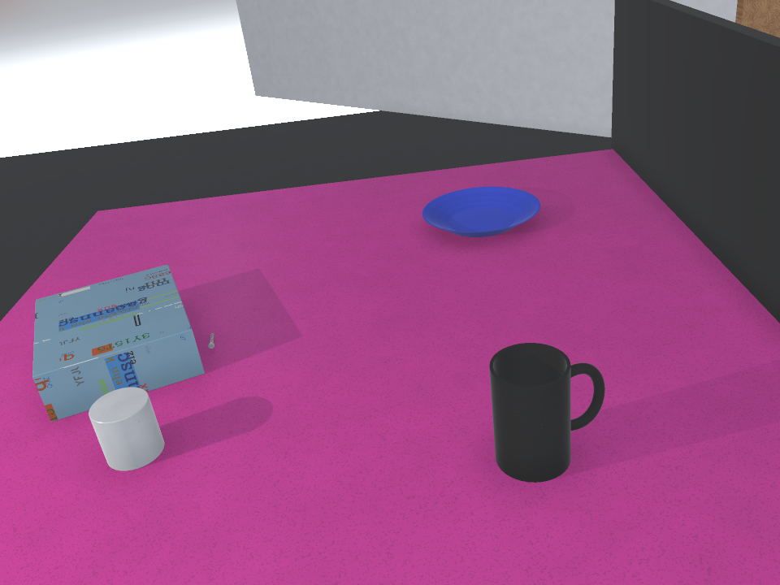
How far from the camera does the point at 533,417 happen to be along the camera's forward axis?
1.996ft

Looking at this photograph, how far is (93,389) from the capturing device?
81.4 cm

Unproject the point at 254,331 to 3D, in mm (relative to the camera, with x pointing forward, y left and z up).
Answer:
(933, 172, -50)

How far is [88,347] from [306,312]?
0.886 ft

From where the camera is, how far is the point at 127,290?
0.94 meters

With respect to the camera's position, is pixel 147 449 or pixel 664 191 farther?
pixel 664 191

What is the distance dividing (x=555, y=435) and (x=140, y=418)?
39.1 cm

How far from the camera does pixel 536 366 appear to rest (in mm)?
660

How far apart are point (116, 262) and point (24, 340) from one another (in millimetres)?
230

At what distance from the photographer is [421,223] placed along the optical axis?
3.852 ft

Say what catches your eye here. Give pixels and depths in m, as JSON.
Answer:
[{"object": "cylinder", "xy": [127, 428], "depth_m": 0.701}, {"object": "plate", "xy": [481, 210], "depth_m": 1.181}]

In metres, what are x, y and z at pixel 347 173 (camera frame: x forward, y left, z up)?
(4.110, 0.239, 0.668)

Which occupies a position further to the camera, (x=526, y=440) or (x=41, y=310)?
(x=41, y=310)

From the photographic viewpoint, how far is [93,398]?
818 millimetres

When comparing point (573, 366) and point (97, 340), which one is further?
point (97, 340)

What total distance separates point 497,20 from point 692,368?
12.842 feet

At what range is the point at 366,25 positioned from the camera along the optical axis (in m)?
4.99

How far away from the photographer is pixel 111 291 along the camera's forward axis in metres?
0.94
